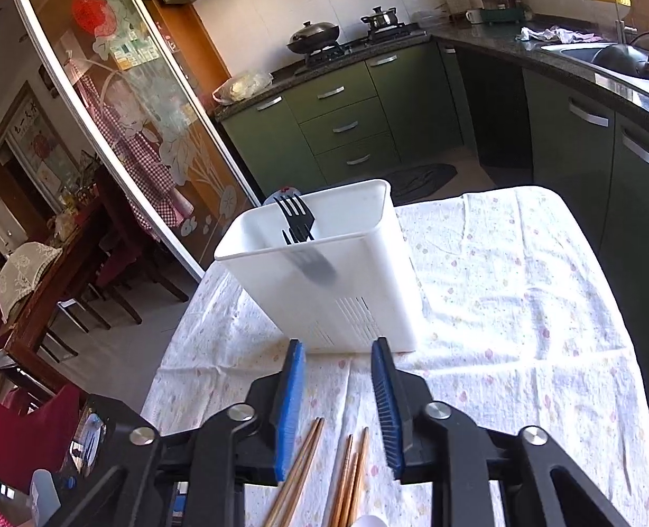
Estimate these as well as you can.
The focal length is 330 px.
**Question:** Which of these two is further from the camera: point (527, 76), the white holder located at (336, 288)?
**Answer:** point (527, 76)

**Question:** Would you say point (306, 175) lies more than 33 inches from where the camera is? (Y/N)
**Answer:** Y

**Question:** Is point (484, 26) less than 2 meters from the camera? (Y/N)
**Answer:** Y

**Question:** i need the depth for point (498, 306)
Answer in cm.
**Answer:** 29.2 centimeters

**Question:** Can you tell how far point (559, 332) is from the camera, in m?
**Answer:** 0.240 meters

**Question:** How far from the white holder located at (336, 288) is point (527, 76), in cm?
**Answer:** 86.7 centimeters

